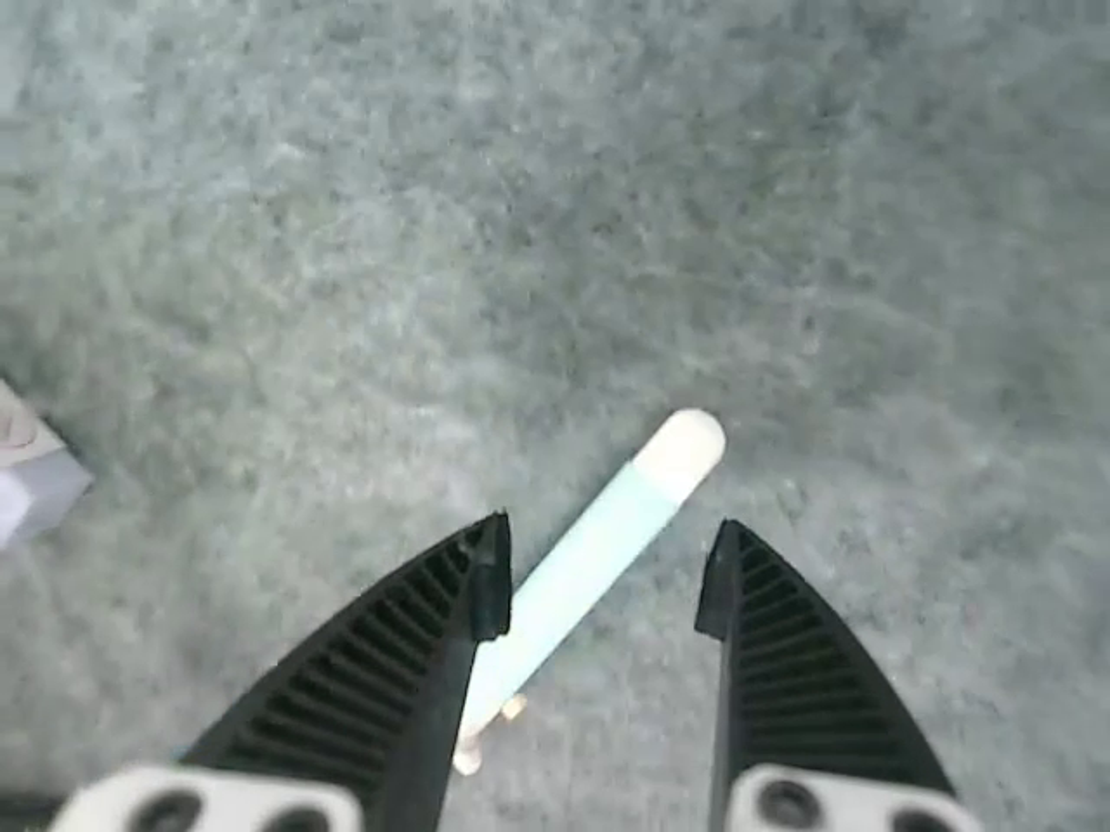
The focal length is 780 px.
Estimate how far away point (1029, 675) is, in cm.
14.0
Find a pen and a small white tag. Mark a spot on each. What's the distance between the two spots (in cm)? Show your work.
Pen: at (599, 543), depth ≈ 14.0 cm
Small white tag: at (32, 477), depth ≈ 15.5 cm
Gap across the image ≈ 11.2 cm
Depth gap = 15.5 - 14.0 = 1.5 cm
Total distance = sqrt(gap across the image^2 + depth gap^2) = sqrt(11.2^2 + 1.5^2) = 11.3 cm
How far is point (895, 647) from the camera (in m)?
0.143
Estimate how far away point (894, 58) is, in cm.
12.6
